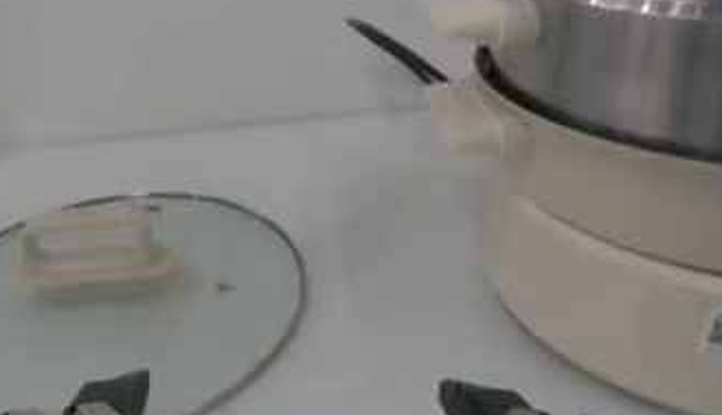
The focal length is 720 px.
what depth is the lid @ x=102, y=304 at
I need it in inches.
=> 18.3 in
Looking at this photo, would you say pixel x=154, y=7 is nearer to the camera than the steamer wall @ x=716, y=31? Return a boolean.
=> false
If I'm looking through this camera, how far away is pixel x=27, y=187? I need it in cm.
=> 62.4 cm
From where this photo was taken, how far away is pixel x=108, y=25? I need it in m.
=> 0.649 m
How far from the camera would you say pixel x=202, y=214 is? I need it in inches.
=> 22.1 in
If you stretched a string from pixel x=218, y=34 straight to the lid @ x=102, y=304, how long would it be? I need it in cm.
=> 30.8 cm
